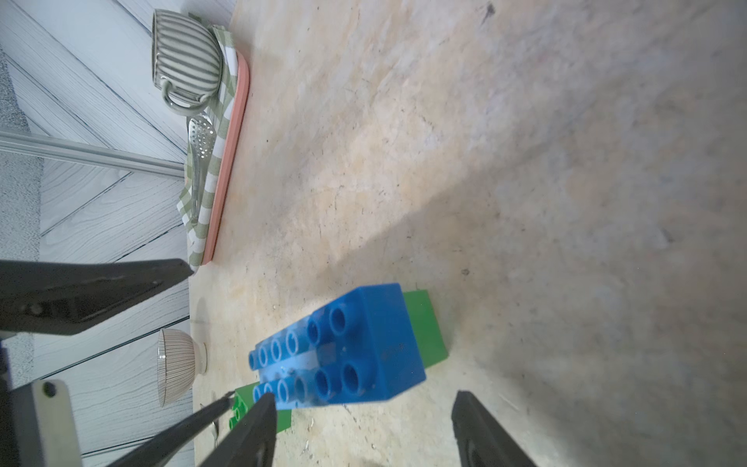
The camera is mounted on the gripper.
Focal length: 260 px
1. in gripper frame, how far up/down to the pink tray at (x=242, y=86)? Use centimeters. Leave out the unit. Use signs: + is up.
10.9
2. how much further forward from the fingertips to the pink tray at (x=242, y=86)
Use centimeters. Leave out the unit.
28.9
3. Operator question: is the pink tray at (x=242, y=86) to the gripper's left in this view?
Yes.
